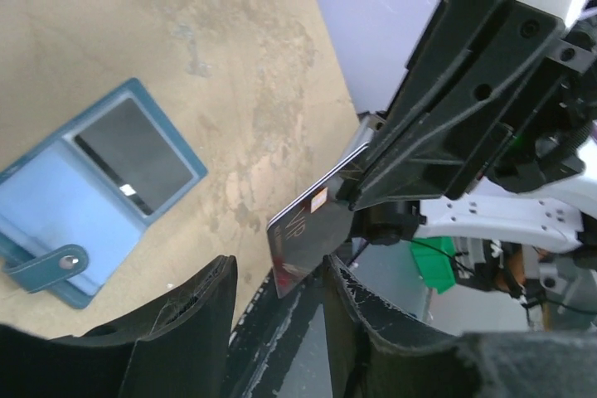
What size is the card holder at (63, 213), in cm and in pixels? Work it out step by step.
True size ~ 15.6 cm
Edges: (3, 269), (179, 135)
Size in pixels = sqrt((179 - 3)**2 + (269 - 135)**2) = 221 px
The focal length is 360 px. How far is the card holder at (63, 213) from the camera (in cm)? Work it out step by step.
Depth = focal length * true size / size in pixels = 360 * 15.6 / 221 = 25.4 cm
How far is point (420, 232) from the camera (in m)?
0.47
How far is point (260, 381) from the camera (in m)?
0.41
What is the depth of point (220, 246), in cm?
38.8
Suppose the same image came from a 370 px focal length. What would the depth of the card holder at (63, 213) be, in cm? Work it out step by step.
Depth = focal length * true size / size in pixels = 370 * 15.6 / 221 = 26.1 cm
